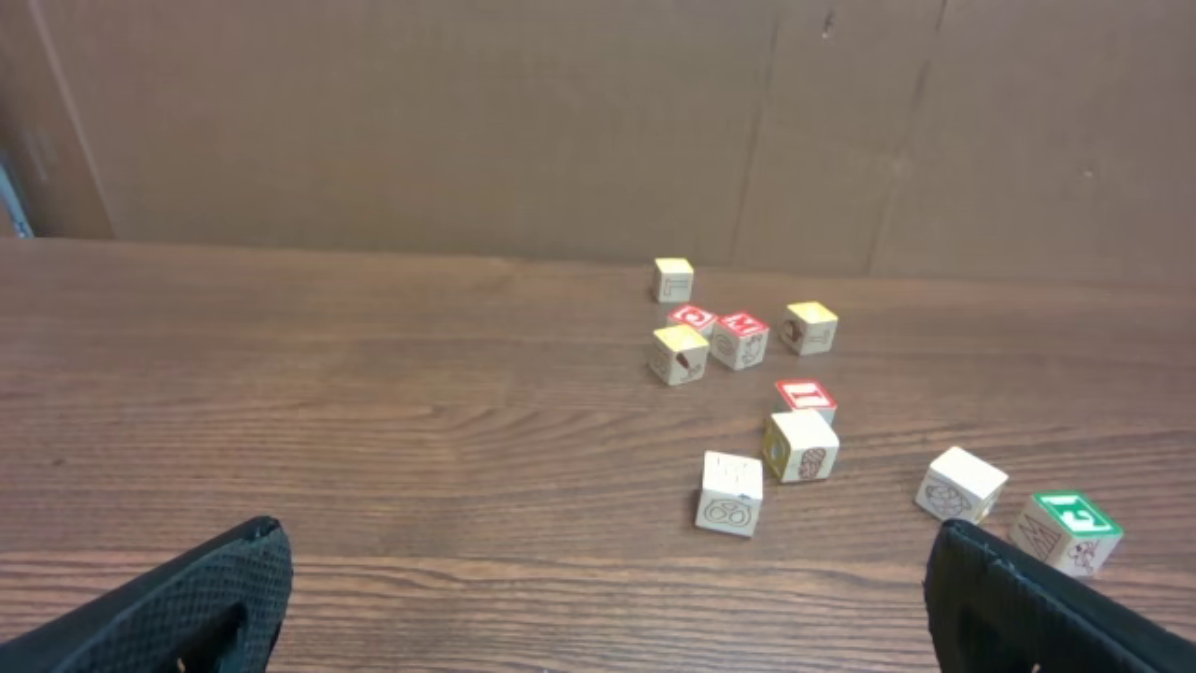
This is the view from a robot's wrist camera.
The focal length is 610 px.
Which of the red-bordered white cube near (740, 329) or the green-faced cube near (1066, 531) could the wrist camera touch with a shorter straight move?
Answer:
The green-faced cube.
Splitting the image down the middle, would the right piece hold less or more of the green-faced cube near (1066, 531) than the left piece?
Answer:
More.
Turn the image upside down: which of the green-faced cube near (1066, 531) or the red-bordered white cube near (740, 329) would now appear higher?
Answer:
The green-faced cube.
Sweeping your gaze up the frame from its lower edge, which would you notice first, the green-faced cube near (1066, 531) or the red-bordered white cube near (740, 329)?
Answer:
The green-faced cube.
If you cropped inward from the left edge of this photo, which would be cut off first, the red-bordered white cube near (740, 329) or the green-faced cube near (1066, 531)?
Answer:
The red-bordered white cube.
